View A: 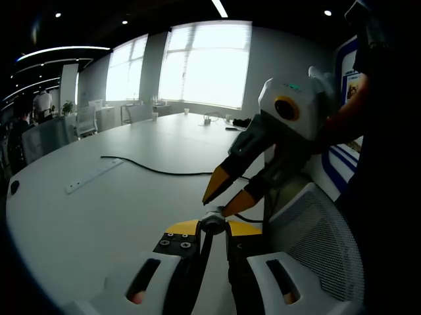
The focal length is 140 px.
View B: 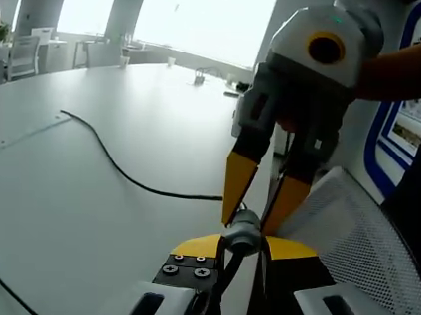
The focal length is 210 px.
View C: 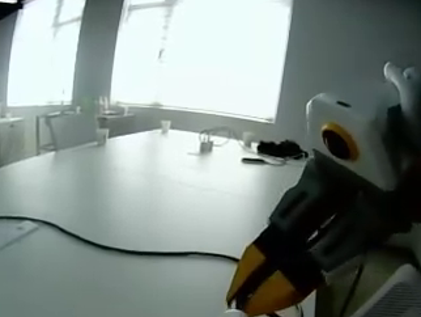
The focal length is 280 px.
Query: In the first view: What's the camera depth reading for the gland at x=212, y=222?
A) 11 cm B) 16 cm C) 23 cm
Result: A) 11 cm
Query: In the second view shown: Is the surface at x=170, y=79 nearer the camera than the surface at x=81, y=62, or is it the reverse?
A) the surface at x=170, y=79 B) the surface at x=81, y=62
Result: A) the surface at x=170, y=79
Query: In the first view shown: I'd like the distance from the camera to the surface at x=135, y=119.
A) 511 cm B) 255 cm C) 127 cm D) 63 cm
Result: C) 127 cm
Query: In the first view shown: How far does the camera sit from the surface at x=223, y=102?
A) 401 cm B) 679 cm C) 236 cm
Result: C) 236 cm
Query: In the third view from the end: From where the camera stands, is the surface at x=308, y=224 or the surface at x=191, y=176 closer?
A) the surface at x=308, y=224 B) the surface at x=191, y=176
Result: A) the surface at x=308, y=224
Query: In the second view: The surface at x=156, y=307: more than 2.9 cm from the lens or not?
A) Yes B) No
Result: A) Yes
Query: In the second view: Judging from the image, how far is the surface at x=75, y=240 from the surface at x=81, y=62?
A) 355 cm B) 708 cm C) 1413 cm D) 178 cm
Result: A) 355 cm
